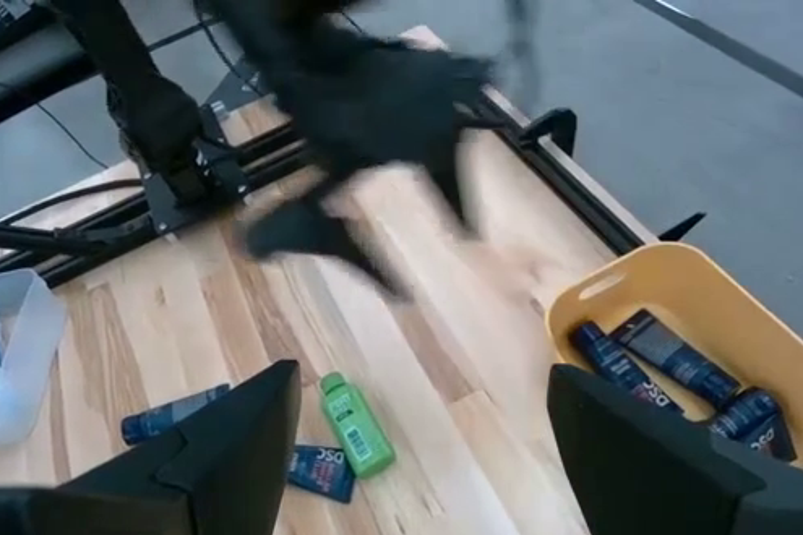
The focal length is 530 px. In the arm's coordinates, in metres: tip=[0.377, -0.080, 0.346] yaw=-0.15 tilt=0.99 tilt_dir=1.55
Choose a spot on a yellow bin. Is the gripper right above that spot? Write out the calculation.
Yellow bin: at (664, 278)
Going straight down, the gripper lands: below the image
Gap right in the image ≈ 0.184 m
Gap up in the image ≈ 0.228 m
Image right, in the arm's axes = (cos(yaw), sin(yaw)) = (cos(-0.15), sin(-0.15)) = (0.989, -0.149)
Image up, in the arm's axes = (-sin(yaw), cos(yaw)) = (0.149, 0.989)
Move = gap right * image right + gap up * image up = 0.184 * (0.989, -0.149) + 0.228 * (0.149, 0.989) = (0.216, 0.198) m
New position = tip + move = (0.377, -0.080) + (0.216, 0.198) = (0.593, 0.118) m
Length of the move = sqrt(0.216^2 + 0.198^2) = 0.293 m
Lined up (within 0.02 m)? 0.293 >= 0.02, so no
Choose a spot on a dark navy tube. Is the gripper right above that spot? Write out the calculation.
Dark navy tube: at (322, 475)
Going straight down, the gripper lands: below the image
Gap right in the image ≈ -0.125 m
Gap up in the image ≈ 0.086 m
Image right, in the arm's axes = (cos(yaw), sin(yaw)) = (cos(-0.15), sin(-0.15)) = (0.989, -0.149)
Image up, in the arm's axes = (-sin(yaw), cos(yaw)) = (0.149, 0.989)
Move = gap right * image right + gap up * image up = -0.125 * (0.989, -0.149) + 0.086 * (0.149, 0.989) = (-0.111, 0.104) m
New position = tip + move = (0.377, -0.080) + (-0.111, 0.104) = (0.266, 0.024) m
Length of the move = sqrt((-0.111)^2 + 0.104^2) = 0.152 m
Lined up (within 0.02 m)? 0.152 >= 0.02, so no
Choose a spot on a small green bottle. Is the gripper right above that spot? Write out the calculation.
Small green bottle: at (351, 419)
Going straight down, the gripper lands: below the image
Gap right in the image ≈ -0.098 m
Gap up in the image ≈ 0.130 m
Image right, in the arm's axes = (cos(yaw), sin(yaw)) = (cos(-0.15), sin(-0.15)) = (0.989, -0.149)
Image up, in the arm's axes = (-sin(yaw), cos(yaw)) = (0.149, 0.989)
Move = gap right * image right + gap up * image up = -0.098 * (0.989, -0.149) + 0.130 * (0.149, 0.989) = (-0.078, 0.143) m
New position = tip + move = (0.377, -0.080) + (-0.078, 0.143) = (0.299, 0.063) m
Length of the move = sqrt((-0.078)^2 + 0.143^2) = 0.163 m
Lined up (within 0.02 m)? 0.163 >= 0.02, so no
